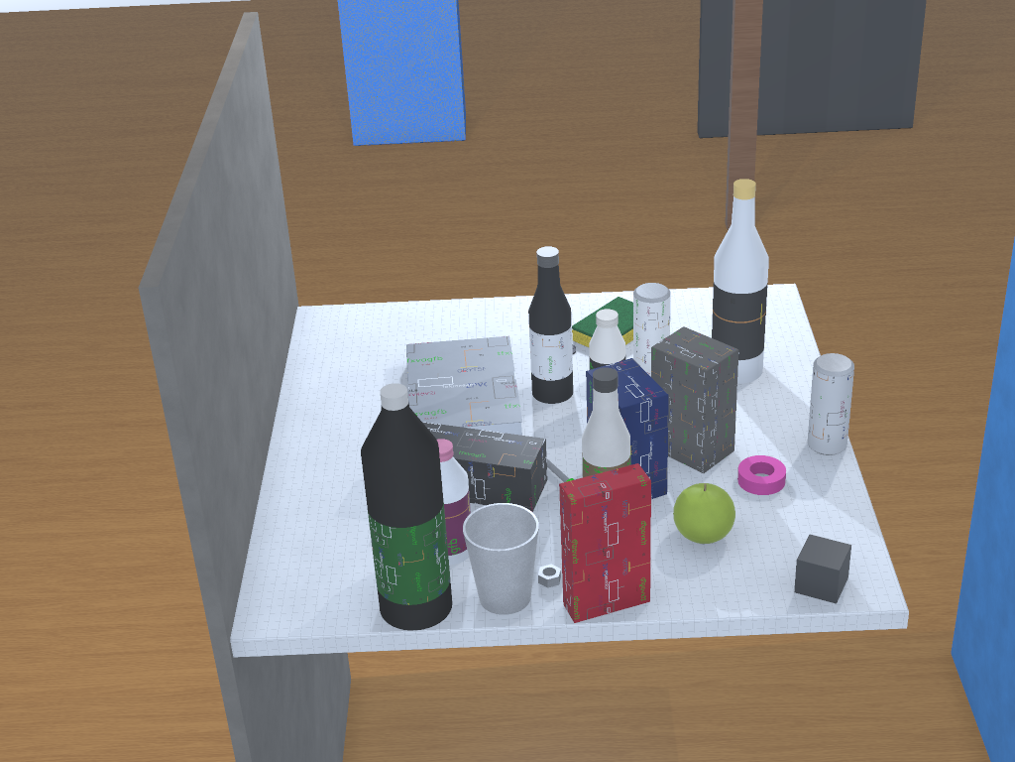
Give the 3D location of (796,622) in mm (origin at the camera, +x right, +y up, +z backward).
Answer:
(341, -285, -1799)

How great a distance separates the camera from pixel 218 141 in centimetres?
186.9

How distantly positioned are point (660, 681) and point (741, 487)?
3.197 feet

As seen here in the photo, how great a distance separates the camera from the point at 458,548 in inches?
74.32

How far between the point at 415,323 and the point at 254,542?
558 millimetres

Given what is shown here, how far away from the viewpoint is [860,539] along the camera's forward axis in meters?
1.903

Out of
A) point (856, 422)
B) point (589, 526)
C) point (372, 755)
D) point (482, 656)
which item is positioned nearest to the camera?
point (589, 526)

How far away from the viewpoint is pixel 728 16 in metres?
4.682

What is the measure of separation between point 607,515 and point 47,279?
9.789ft

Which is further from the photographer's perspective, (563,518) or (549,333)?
(549,333)

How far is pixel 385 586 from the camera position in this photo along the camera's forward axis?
1779 millimetres

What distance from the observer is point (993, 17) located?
568.5cm

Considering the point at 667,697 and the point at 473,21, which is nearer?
the point at 667,697

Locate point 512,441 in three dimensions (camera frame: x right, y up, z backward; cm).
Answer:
(0.7, -7.9, -199.5)

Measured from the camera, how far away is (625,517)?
68.48 inches

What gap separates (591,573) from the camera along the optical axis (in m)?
1.766

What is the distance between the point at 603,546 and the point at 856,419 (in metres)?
1.947
